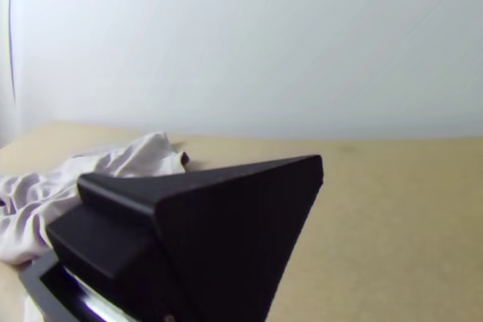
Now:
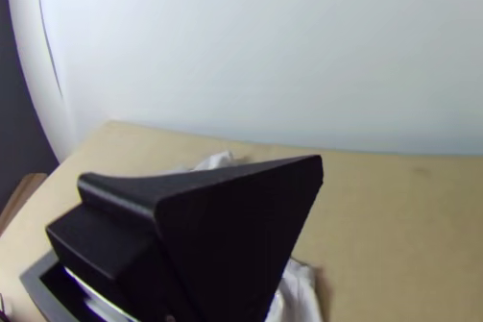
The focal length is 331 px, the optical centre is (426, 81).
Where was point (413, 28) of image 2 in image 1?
[342, 14]
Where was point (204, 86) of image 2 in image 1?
[152, 76]
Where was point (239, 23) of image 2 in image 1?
[192, 13]
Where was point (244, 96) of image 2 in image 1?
[187, 86]
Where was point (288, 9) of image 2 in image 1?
out of view
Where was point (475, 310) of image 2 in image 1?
[402, 244]
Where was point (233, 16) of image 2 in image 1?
[188, 7]
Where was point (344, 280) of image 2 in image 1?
hidden
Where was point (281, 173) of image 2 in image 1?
on the gripper
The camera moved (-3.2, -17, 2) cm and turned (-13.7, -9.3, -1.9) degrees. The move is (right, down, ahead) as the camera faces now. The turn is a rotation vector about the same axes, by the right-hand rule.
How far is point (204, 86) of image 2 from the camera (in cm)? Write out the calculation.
In image 1: (152, 76)
Lens distortion: too large to triangulate
Estimated depth: about 56.2 cm
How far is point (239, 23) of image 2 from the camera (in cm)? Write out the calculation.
In image 1: (192, 13)
Lens distortion: too large to triangulate
Estimated depth: about 51.3 cm
